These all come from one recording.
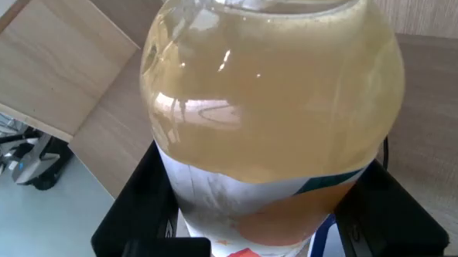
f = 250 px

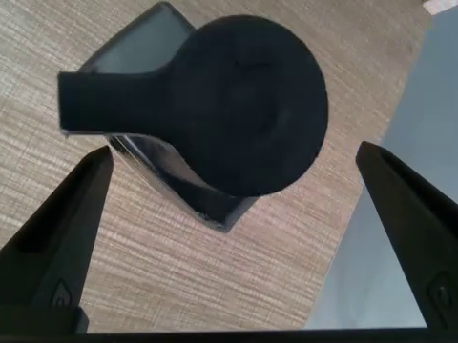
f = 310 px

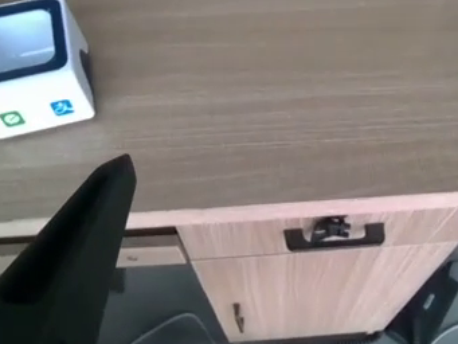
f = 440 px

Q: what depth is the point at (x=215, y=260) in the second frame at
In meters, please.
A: About 0.198 meters
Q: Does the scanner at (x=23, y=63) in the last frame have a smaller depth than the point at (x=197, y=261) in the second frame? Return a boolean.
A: False
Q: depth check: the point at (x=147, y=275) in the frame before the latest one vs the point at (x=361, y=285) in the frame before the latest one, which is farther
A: The point at (x=361, y=285) in the frame before the latest one
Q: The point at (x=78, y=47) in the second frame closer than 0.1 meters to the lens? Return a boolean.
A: False
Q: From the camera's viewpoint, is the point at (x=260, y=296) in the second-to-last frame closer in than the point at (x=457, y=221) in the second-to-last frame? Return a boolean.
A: False
